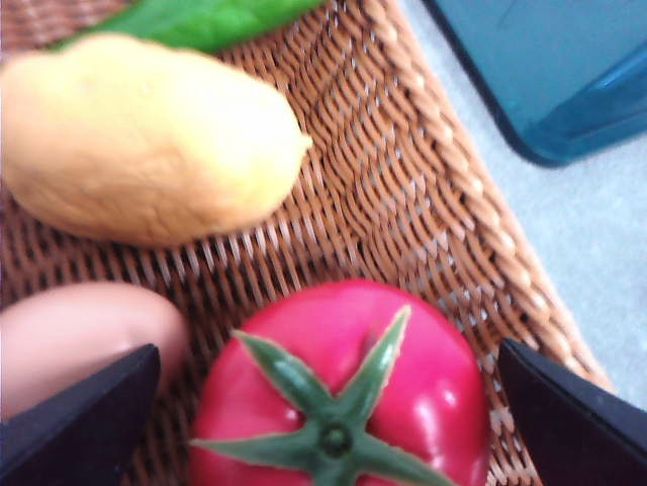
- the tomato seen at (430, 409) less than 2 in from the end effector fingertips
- Yes
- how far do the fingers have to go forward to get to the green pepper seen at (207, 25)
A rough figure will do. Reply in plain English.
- The forward distance from the fingertips along the gripper's axis to the green pepper seen at (207, 25) is 3 in.
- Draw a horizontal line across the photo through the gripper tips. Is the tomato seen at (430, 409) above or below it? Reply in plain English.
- In the photo, the tomato seen at (430, 409) is below the gripper tips.
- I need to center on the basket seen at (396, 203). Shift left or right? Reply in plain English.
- With respect to the fingers, the basket seen at (396, 203) is located on the right.
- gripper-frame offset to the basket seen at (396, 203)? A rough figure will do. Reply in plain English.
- Using the gripper's own axes, the move from the fingertips to the basket seen at (396, 203) is 1 in to the right, 1 in up and 2 in forward.
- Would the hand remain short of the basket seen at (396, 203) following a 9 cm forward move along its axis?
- No
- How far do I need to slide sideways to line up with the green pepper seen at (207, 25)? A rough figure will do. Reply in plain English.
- Measured sideways from the fingers, the position of the green pepper seen at (207, 25) is 2 in to the left.
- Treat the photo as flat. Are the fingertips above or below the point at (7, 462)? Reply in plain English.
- In the photo, the fingertips are above the point at (7, 462).
